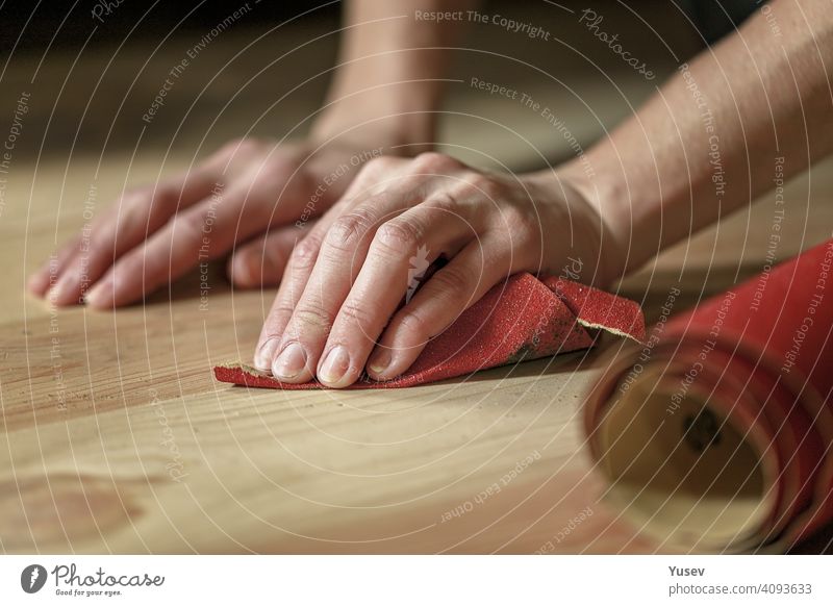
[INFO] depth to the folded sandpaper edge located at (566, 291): 22in.
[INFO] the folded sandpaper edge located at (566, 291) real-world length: 7in.
